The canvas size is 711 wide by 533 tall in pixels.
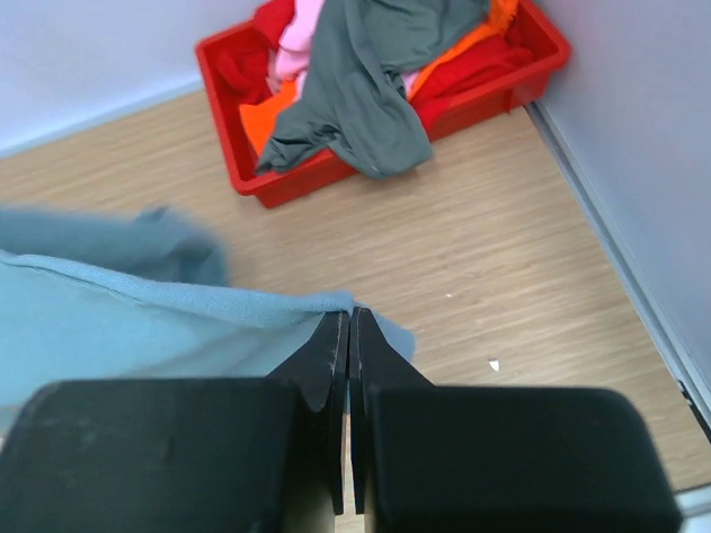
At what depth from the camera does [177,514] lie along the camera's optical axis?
2.9 centimetres

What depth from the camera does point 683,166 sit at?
394mm

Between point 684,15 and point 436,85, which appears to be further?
point 436,85

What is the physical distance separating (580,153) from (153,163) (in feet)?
1.97

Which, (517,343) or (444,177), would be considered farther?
(444,177)

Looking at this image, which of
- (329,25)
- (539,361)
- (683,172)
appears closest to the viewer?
(683,172)

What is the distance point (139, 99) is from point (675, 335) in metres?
0.83

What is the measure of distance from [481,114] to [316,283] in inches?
11.90

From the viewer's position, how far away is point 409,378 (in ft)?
0.28

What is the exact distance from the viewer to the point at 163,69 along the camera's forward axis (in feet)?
2.32

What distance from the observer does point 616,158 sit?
0.48m

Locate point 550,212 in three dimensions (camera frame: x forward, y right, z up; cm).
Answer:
(52.1, 23.2, 6.4)

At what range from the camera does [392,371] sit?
0.09 metres

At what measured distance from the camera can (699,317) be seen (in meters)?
0.42

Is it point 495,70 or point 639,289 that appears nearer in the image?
point 639,289

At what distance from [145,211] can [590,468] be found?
687 millimetres

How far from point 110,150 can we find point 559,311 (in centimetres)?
68.7

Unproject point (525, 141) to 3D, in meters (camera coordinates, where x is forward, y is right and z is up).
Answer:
(0.565, 0.219, 0.161)

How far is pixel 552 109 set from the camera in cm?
57.9

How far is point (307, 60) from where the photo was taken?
57.9cm

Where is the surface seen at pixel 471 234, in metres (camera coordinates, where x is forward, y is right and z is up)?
(0.528, 0.139, 0.038)

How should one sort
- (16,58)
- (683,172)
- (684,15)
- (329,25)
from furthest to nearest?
(16,58), (329,25), (683,172), (684,15)

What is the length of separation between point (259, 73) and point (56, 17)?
0.28 metres
